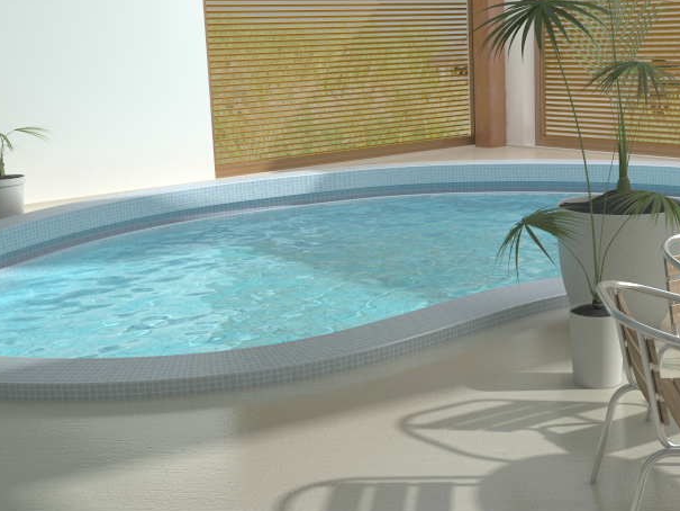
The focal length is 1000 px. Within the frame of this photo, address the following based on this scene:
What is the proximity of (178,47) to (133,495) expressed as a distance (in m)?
7.90

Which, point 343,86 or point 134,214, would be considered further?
point 343,86

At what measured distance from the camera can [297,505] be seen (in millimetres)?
3382

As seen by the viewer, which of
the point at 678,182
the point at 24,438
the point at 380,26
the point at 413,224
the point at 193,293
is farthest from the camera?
the point at 380,26

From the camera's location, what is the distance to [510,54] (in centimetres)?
1311

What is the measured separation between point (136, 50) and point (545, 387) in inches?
291

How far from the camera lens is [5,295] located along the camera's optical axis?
299 inches

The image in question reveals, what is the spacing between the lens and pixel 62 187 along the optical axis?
1026 centimetres

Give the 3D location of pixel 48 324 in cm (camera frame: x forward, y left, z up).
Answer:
(674, 190, -45)

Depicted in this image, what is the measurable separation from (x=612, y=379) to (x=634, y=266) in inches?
29.4

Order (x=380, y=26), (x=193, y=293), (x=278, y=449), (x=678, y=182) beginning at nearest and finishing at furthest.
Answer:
(x=278, y=449) < (x=193, y=293) < (x=678, y=182) < (x=380, y=26)

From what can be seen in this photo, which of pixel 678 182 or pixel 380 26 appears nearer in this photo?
pixel 678 182

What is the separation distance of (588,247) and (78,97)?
679 cm

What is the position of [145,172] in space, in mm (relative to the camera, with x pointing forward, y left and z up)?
(10762, 2054, 881)

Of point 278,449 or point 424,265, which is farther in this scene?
point 424,265

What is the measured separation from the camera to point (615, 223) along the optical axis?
4.73m

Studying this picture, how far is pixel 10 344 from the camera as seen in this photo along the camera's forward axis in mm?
6330

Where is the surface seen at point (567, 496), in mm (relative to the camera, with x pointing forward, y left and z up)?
(3308, -758, -805)

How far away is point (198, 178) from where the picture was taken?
11.1 metres

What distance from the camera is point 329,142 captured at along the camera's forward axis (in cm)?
1871

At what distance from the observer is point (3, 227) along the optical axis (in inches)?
333

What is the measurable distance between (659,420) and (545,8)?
174cm

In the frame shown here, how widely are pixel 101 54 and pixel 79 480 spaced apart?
7.32 metres
